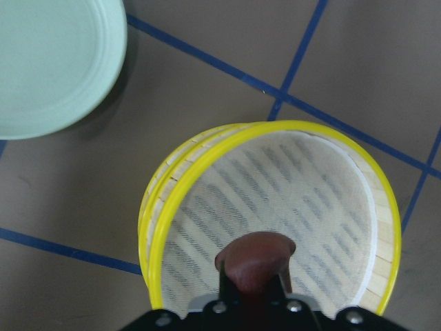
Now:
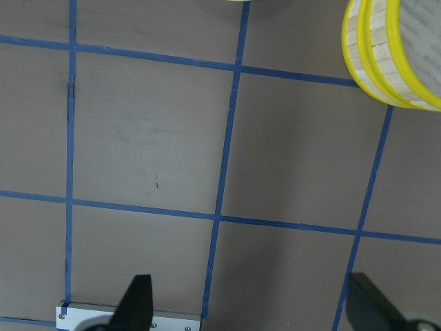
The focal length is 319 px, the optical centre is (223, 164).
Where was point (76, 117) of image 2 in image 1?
out of view
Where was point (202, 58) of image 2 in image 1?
out of view
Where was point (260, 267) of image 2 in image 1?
out of view
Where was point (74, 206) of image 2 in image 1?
out of view
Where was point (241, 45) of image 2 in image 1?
out of view
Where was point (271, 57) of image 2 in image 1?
[31, 218]
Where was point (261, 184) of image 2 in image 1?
out of view
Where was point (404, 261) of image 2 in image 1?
out of view
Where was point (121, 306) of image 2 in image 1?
on the gripper
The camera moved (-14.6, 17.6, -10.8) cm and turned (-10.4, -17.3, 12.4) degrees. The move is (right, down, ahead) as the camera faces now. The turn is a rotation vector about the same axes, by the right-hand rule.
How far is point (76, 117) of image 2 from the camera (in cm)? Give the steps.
Match in image 1: out of view, so can't triangulate
Depth by eye: about 48.1 cm
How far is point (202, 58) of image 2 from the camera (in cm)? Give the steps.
Match in image 1: out of view, so can't triangulate
Depth by eye: about 46.3 cm
